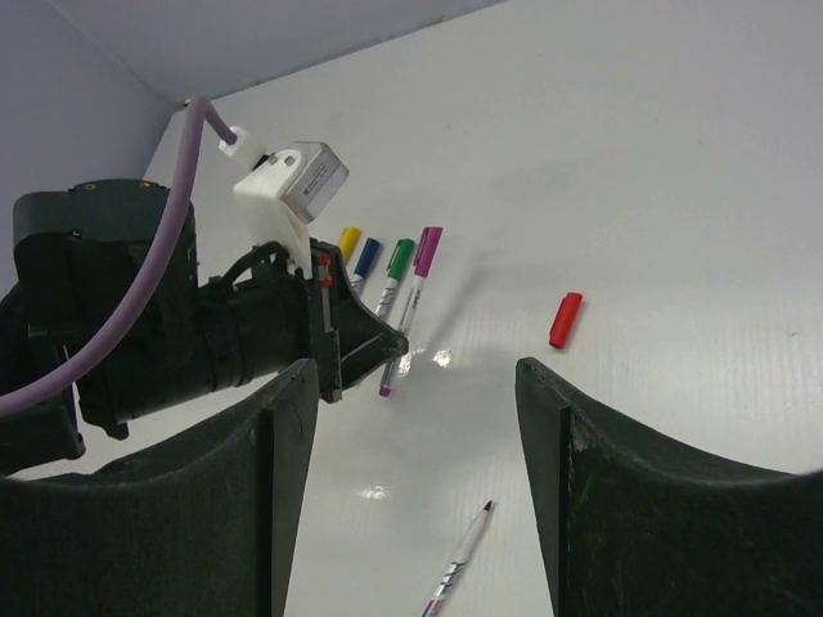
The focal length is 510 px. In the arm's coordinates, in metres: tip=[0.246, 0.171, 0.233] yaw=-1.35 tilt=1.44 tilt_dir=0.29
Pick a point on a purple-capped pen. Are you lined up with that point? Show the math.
Purple-capped pen: at (427, 247)
Spot straight below the gripper: (580, 494)
Gap right in the picture ≈ -0.084 m
Gap up in the picture ≈ 0.194 m
Picture right, in the arm's axes = (cos(yaw), sin(yaw)) = (cos(-1.35), sin(-1.35)) = (0.219, -0.976)
Picture up, in the arm's axes = (-sin(yaw), cos(yaw)) = (0.976, 0.219)
Move = gap right · picture right + gap up · picture up = -0.084 · (0.219, -0.976) + 0.194 · (0.976, 0.219) = (0.171, 0.124) m
New position = tip + move = (0.246, 0.171) + (0.171, 0.124) = (0.417, 0.295) m
Distance to move = √(0.171² + 0.124²) = 0.211 m
Lined up (within 0.02 m)? 0.211 ≥ 0.02, so no
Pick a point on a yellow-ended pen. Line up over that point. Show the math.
Yellow-ended pen: at (350, 237)
Spot straight below the gripper: (580, 494)
Gap right in the picture ≈ -0.180 m
Gap up in the picture ≈ 0.258 m
Picture right, in the arm's axes = (cos(yaw), sin(yaw)) = (cos(-1.35), sin(-1.35)) = (0.219, -0.976)
Picture up, in the arm's axes = (-sin(yaw), cos(yaw)) = (0.976, 0.219)
Move = gap right · picture right + gap up · picture up = -0.180 · (0.219, -0.976) + 0.258 · (0.976, 0.219) = (0.212, 0.232) m
New position = tip + move = (0.246, 0.171) + (0.212, 0.232) = (0.458, 0.403) m
Distance to move = √(0.212² + 0.232²) = 0.314 m
Lined up to begin with (within 0.02 m)? 0.314 ≥ 0.02, so no
